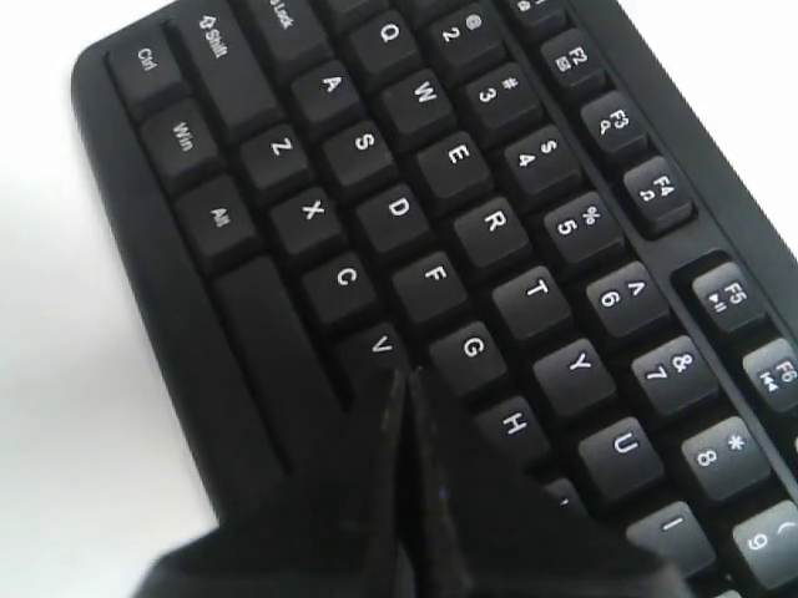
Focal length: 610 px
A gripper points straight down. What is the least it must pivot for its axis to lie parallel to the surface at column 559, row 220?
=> approximately 89°
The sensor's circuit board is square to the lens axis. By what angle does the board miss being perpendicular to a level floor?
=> approximately 81°
